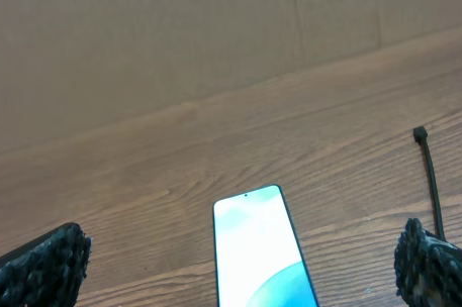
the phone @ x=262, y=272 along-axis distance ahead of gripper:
11.6cm
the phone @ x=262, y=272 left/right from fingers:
right 1.3cm
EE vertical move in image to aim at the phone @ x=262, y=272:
down
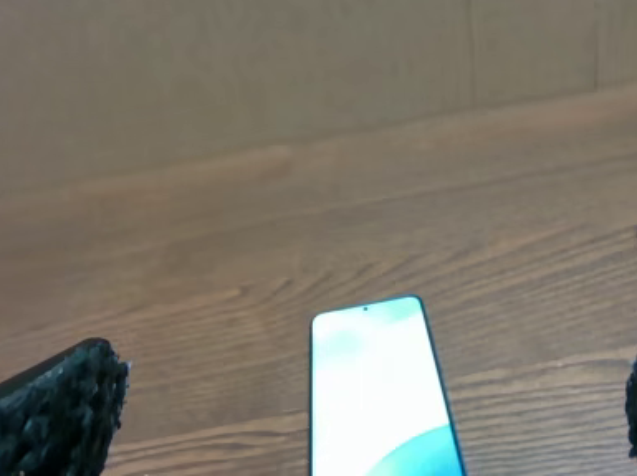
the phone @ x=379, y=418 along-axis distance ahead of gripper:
12.6cm
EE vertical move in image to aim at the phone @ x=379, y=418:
down
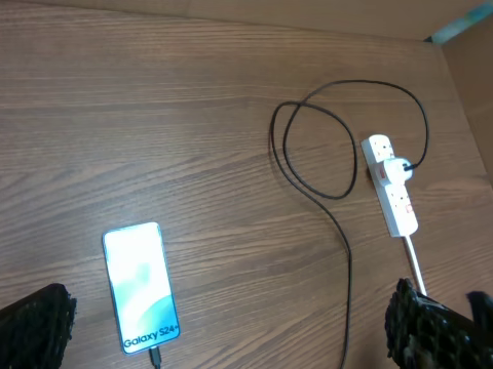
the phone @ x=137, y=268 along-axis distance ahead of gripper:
27.9cm
